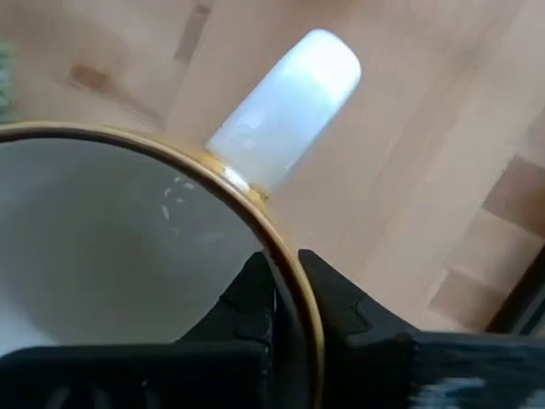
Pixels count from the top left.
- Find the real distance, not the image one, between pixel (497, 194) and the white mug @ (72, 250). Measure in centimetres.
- 28.4 cm
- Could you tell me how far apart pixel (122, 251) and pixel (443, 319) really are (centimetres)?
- 27.2 cm
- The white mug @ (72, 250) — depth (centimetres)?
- 11.2 cm
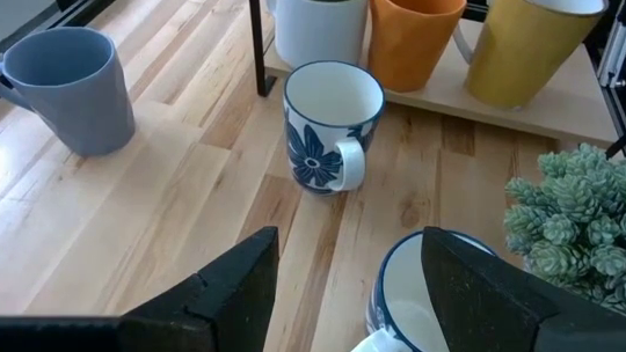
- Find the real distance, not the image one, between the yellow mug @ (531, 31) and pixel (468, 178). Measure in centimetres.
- 15.6 cm
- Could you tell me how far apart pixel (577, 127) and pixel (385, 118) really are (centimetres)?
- 21.2 cm
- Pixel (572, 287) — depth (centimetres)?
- 25.5 cm
